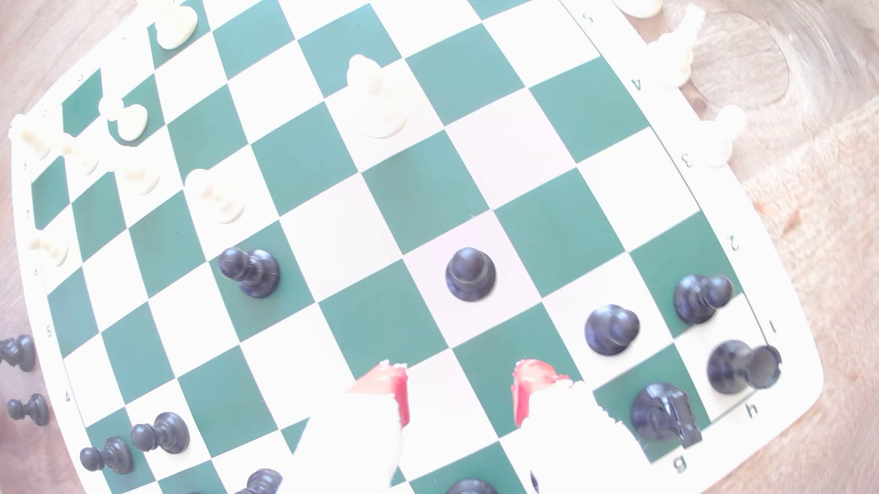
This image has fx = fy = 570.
For the washed-out pawn at (471,275), the width is 1.8 centimetres.
From the viewpoint of this photo, the washed-out pawn at (471,275) is 19.2 centimetres away.
